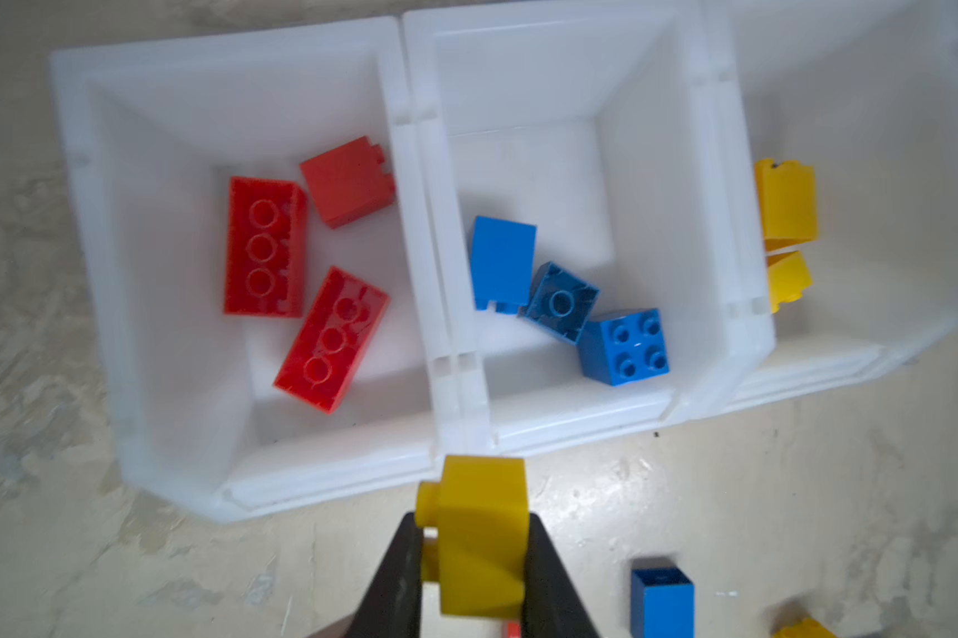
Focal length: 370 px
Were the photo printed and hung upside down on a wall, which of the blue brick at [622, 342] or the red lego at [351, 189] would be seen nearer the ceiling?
The blue brick

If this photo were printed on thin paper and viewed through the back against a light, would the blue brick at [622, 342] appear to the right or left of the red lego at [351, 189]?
Left

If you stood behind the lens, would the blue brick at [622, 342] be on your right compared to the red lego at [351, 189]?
Yes

